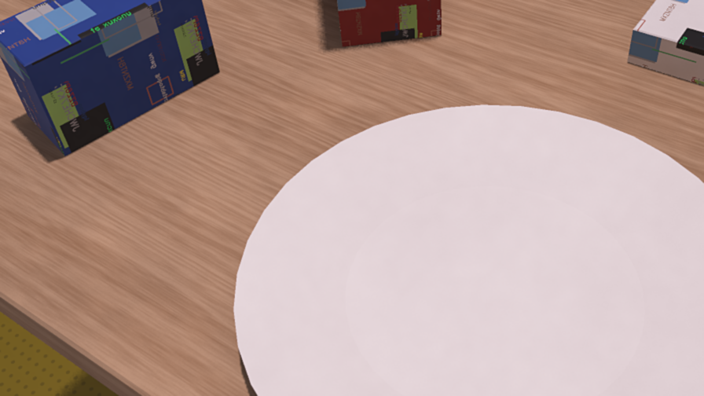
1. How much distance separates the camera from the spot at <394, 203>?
About 496 mm
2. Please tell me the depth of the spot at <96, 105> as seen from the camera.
About 553 mm
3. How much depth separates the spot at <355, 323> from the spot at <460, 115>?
About 85 mm
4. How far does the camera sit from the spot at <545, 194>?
About 492 mm
